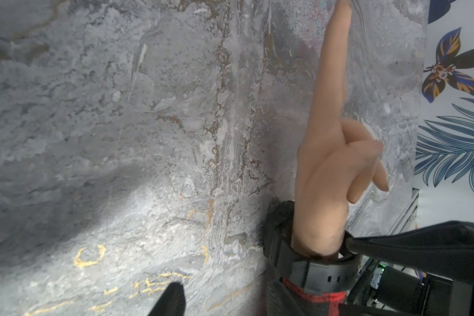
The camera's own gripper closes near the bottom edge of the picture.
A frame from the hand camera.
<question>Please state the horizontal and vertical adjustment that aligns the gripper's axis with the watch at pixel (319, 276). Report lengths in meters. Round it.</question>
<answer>Right: 0.07m; down: 0.06m</answer>
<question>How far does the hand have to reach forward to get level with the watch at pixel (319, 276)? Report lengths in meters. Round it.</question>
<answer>Approximately 0.06m</answer>
